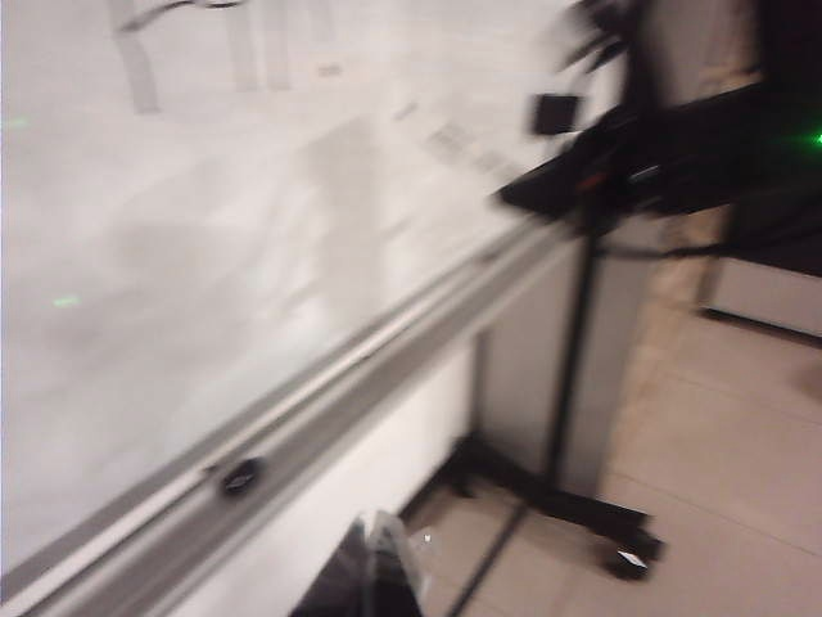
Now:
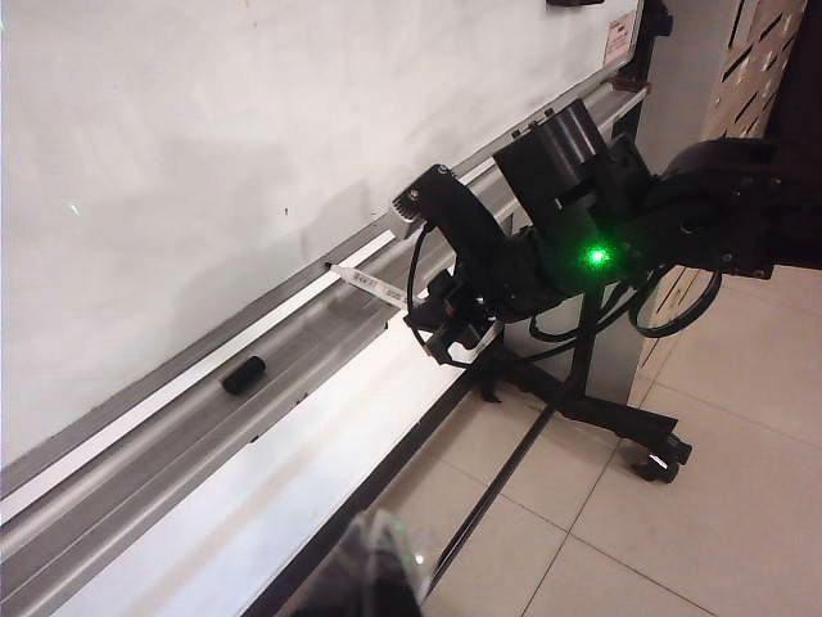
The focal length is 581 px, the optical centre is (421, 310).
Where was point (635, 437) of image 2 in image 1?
[607, 533]
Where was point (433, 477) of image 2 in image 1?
hidden
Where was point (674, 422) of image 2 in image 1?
[644, 517]
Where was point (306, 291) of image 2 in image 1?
[300, 391]
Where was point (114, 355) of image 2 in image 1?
[121, 459]
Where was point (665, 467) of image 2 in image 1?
[638, 565]
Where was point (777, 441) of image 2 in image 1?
[745, 535]
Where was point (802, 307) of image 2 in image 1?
[757, 401]
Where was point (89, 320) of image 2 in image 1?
[102, 425]
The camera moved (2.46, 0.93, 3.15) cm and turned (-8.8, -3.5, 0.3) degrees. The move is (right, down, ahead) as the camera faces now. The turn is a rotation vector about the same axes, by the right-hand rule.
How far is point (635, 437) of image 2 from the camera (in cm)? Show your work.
In image 1: (607, 533)
Lens distortion: small
Corrected for the turn = (607, 533) rotated by (8.8, 3.5, -0.3) degrees = (638, 438)
Disparity in x = 638 − 635 = 3 px, too small to triangulate
Estimated depth ≈ 147.4 cm
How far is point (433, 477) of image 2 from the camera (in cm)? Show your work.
In image 1: hidden, so can't triangulate
Estimated depth ≈ 151.7 cm
